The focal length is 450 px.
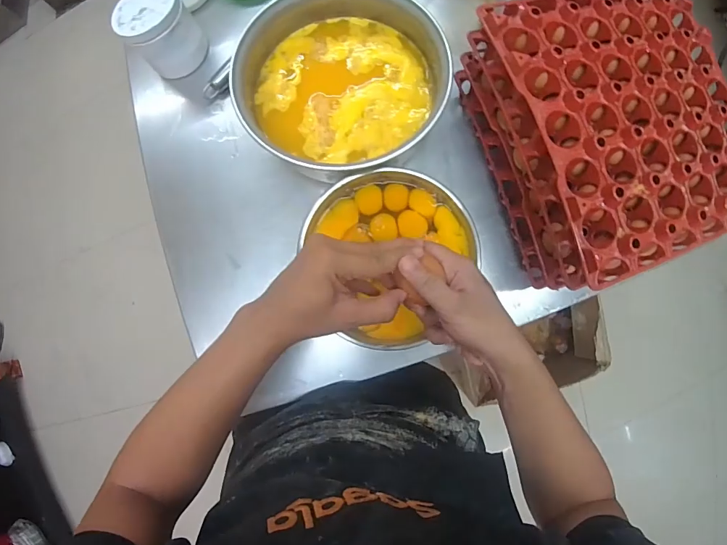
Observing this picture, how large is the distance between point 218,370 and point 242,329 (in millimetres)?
41

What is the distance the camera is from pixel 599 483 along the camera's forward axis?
34.7cm

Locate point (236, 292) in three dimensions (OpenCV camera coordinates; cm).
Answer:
(-16.0, 2.5, 55.0)

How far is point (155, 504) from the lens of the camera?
32.7 centimetres

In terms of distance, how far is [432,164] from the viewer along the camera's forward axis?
556mm

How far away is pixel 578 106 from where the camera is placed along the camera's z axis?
354 mm

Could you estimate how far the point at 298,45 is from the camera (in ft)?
1.66

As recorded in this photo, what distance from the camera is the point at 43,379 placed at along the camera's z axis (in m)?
1.55

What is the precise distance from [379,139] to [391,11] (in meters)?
0.16

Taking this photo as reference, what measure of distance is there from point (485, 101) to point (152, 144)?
0.45 meters

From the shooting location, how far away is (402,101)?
0.50 metres

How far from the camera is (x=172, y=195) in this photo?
55.8 centimetres

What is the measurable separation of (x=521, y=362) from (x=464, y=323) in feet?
0.21

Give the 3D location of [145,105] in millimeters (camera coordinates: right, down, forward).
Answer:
(-319, -245, 566)

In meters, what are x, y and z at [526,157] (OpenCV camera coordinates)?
(0.164, -0.115, 0.416)

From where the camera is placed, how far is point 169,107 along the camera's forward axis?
0.56m

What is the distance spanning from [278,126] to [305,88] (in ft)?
0.19
